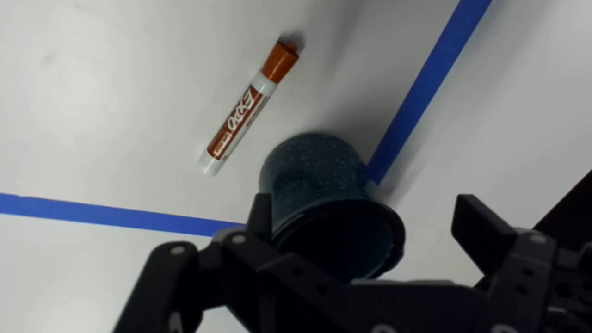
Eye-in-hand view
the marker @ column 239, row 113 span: 5 inches
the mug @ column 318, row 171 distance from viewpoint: 10 inches
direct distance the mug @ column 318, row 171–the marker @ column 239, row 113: 3 inches
